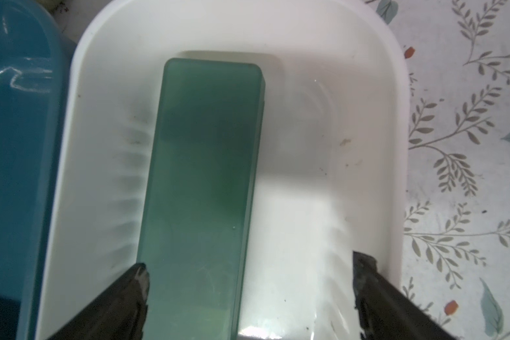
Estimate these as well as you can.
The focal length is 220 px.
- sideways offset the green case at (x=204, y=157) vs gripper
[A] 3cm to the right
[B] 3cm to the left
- [B] 3cm to the left
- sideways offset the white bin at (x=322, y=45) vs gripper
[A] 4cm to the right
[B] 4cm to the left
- [A] 4cm to the right
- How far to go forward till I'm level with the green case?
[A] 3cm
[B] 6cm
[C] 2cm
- [B] 6cm
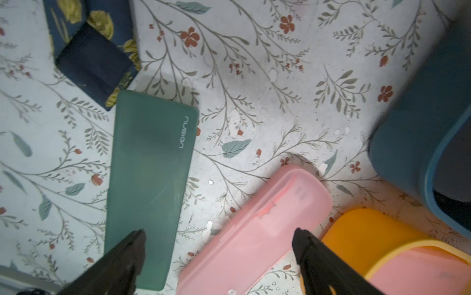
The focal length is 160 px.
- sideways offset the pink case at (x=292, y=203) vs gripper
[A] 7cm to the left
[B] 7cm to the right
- [B] 7cm to the right
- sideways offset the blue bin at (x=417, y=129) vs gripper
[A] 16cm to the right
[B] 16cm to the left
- [A] 16cm to the right
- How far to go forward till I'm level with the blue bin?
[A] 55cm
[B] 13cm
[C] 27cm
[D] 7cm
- [D] 7cm
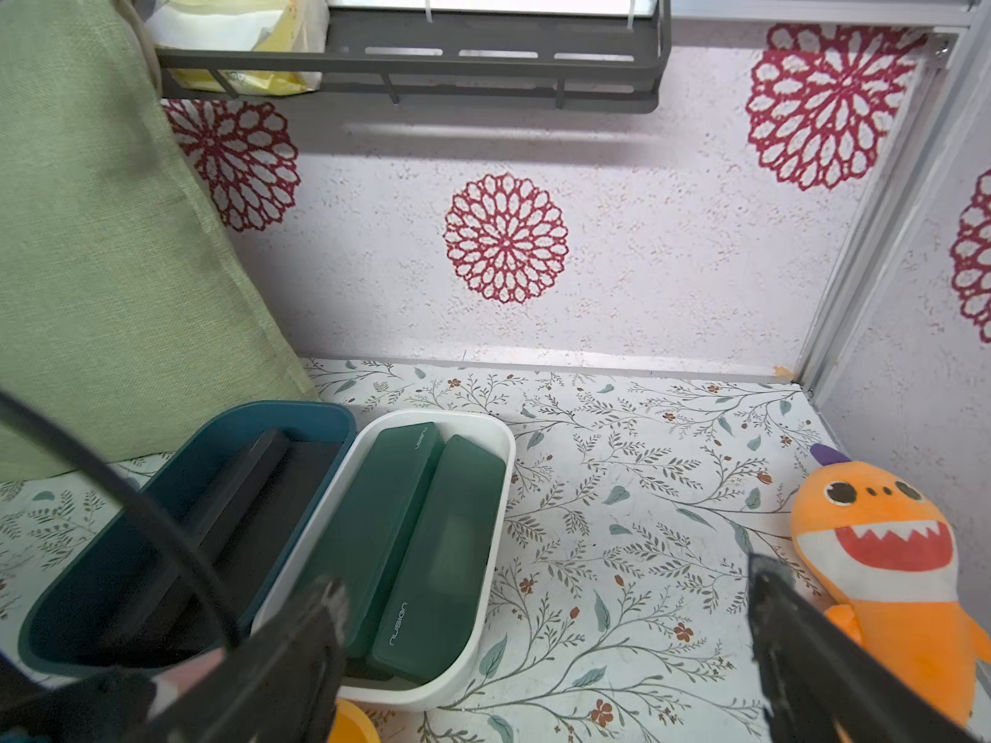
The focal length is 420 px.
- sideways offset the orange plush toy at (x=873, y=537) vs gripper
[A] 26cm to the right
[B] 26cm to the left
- [A] 26cm to the right
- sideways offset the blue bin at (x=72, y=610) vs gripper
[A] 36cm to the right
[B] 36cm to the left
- [B] 36cm to the left
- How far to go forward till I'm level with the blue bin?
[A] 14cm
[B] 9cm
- [A] 14cm
